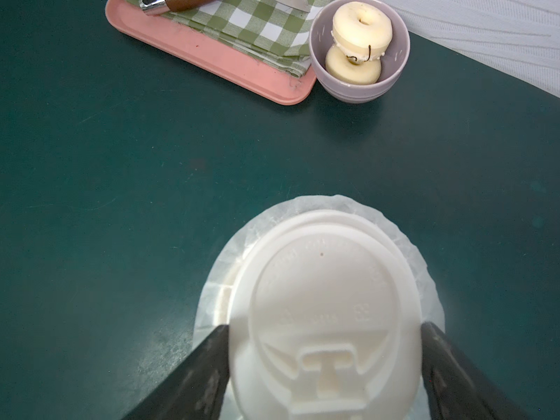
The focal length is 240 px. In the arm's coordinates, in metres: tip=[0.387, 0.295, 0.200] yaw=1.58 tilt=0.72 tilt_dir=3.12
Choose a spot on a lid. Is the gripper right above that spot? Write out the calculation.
Lid: at (323, 291)
Spot straight below the gripper: (317, 341)
Offset right in the picture ~ 0.003 m
Offset up in the picture ~ 0.018 m
Picture right, in the arm's axes = (cos(yaw), sin(yaw)) = (cos(1.58), sin(1.58)) = (-0.009, 1.000)
Picture up, in the arm's axes = (-sin(yaw), cos(yaw)) = (-1.000, -0.009)
Move = offset right * picture right + offset up * picture up = 0.003 * (-0.009, 1.000) + 0.018 * (-1.000, -0.009) = (-0.018, 0.003) m
Goal = tip + move = (0.387, 0.295) + (-0.018, 0.003) = (0.369, 0.298) m
Distance to move = sqrt((-0.018)**2 + 0.003**2) = 0.018 m
Lined up (within 0.02 m)? 0.018 < 0.02, so yes
